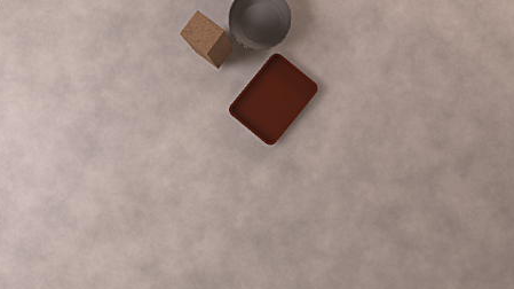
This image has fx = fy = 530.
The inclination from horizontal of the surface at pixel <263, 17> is 0 degrees.
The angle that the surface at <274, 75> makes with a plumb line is 90 degrees.
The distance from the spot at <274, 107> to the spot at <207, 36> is 24.0 cm.
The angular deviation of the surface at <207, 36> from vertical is 90 degrees.
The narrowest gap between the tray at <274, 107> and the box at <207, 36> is 6.3 cm.
